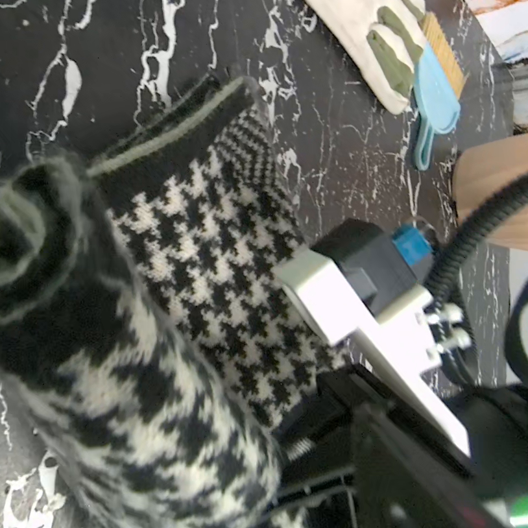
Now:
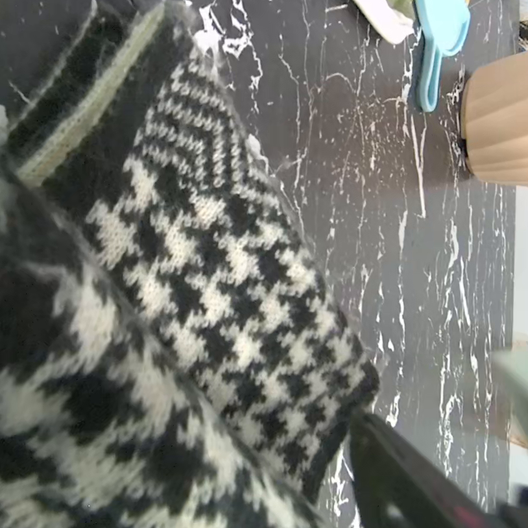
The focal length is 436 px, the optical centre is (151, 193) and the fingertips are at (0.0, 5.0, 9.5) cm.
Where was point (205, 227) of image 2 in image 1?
[245, 204]
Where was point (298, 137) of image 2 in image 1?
[321, 159]
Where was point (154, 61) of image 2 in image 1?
[233, 102]
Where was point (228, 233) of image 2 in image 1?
[257, 213]
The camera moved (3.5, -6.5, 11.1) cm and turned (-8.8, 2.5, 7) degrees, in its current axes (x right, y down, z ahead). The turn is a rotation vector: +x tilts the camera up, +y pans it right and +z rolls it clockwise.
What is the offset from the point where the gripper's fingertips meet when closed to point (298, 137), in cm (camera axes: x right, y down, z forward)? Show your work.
Same point in image 1: (321, 159)
Lens distortion: small
Without the rotation = (321, 159) rotated by (8.8, -2.5, -7) degrees = (294, 72)
Shift in y = 72 − 137 = -65 px
Pixels from centre = 72 − 193 = -121 px
Depth = (focal length × move down − pixels from centre × move ahead) ÷ shift = (436 × (-6.5) − (-121) × 11.1) ÷ (-65) = (-2834 − (-1343.1)) ÷ (-65) = -1490.9 ÷ (-65) = 22.9 cm
Right of the camera ≈ 7.7 cm
Down from the camera ≈ -2.7 cm
From the fingertips = (right, down, depth) − fingertips = (7.7, -2.7, 22.9) − (0.0, 5.0, 9.5) = (7.7, -7.7, 13.4) cm
Between the fingers? no
